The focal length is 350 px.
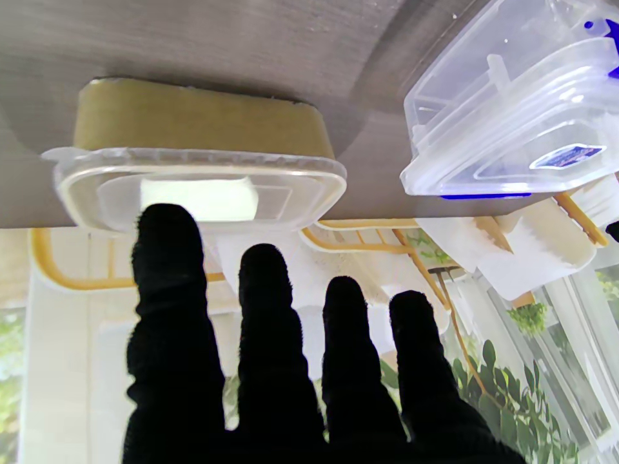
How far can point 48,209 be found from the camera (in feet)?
1.109

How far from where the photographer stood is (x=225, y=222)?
276 millimetres

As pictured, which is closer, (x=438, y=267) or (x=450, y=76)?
(x=450, y=76)

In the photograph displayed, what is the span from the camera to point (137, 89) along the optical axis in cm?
20.0

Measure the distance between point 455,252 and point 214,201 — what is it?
0.553 metres

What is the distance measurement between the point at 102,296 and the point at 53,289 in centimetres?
4.1

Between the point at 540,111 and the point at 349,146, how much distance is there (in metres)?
0.176

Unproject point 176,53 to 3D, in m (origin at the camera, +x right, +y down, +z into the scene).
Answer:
(-0.068, -0.093, 0.188)

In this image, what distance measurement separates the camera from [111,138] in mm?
186

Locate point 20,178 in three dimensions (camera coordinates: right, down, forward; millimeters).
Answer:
(-216, -40, 281)

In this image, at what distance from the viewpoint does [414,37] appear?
201 mm

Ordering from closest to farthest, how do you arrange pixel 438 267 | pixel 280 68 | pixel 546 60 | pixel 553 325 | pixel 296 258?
1. pixel 546 60
2. pixel 280 68
3. pixel 296 258
4. pixel 438 267
5. pixel 553 325

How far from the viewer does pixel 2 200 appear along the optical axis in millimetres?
310

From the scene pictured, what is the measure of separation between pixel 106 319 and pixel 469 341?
51.9 centimetres

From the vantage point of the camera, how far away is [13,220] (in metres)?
0.349

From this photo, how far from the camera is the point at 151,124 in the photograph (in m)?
0.196

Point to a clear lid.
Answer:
[197, 174]
